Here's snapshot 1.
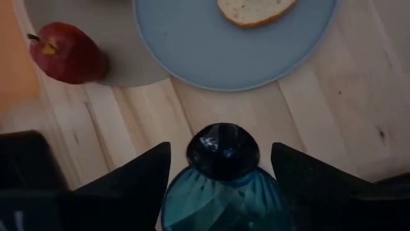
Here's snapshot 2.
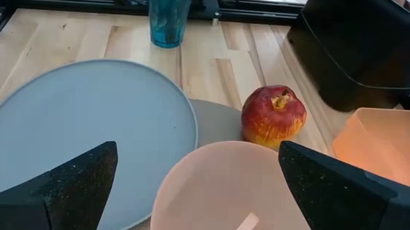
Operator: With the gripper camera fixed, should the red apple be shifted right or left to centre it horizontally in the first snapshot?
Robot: right
